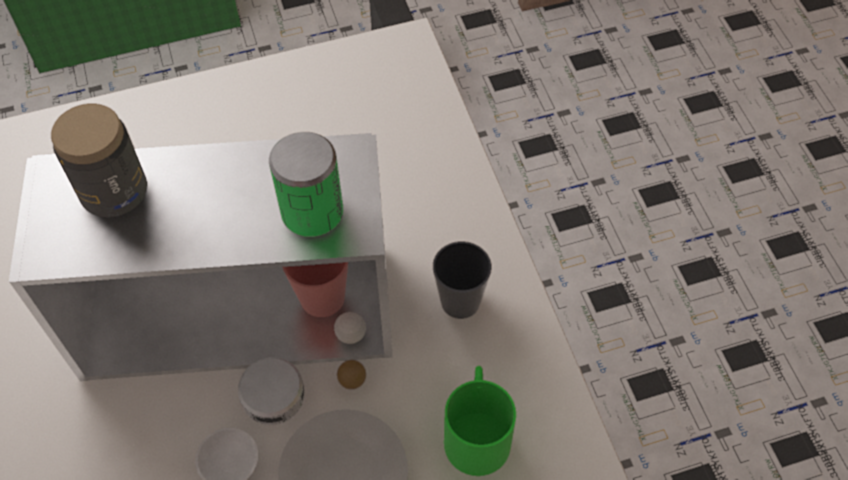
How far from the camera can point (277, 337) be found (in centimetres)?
141.2

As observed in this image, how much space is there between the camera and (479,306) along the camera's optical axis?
1.447 m

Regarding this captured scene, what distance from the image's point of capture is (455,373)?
1.394 m

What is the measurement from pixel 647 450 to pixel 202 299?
124.4 centimetres

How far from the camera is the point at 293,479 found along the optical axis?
1.306 meters

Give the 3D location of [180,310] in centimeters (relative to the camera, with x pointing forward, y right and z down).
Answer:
(143.6, -34.0, 9.8)

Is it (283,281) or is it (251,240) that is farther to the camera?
(283,281)

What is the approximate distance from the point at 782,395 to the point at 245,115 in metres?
1.445

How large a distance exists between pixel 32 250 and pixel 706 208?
1880 mm

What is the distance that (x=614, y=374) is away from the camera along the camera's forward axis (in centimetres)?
240.2

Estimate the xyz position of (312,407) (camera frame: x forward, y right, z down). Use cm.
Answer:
(136.9, -14.8, 22.3)

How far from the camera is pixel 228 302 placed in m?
1.442

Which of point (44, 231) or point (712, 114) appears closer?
point (44, 231)

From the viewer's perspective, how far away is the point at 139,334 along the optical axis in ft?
4.647

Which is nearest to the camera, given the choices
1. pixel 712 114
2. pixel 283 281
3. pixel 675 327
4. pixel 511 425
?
pixel 511 425

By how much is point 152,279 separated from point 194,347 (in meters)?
0.129

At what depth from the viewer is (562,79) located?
2.877 metres
